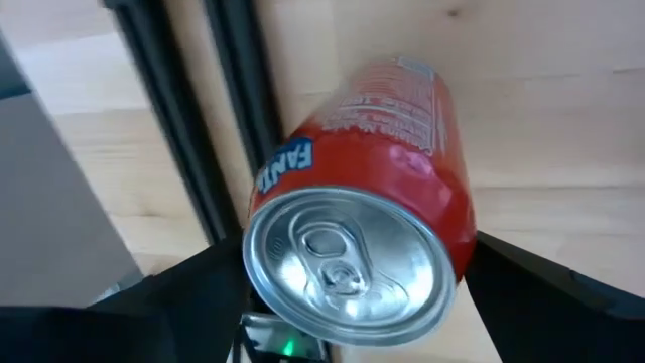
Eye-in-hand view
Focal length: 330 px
Is the breadth of the silver lid smaller than 30 millimeters? (yes/no)
Answer: no
Say the depth of the silver lid. I need it in mm. Digits only.
Answer: 86
Find the distance between the can and the camera. I need it in mm. Digits only.
Answer: 81
Based on this photo, what's the distance between the silver lid at pixel x=348, y=261 and the can at pixel x=359, y=235, in mm? Digits only.
Answer: 9
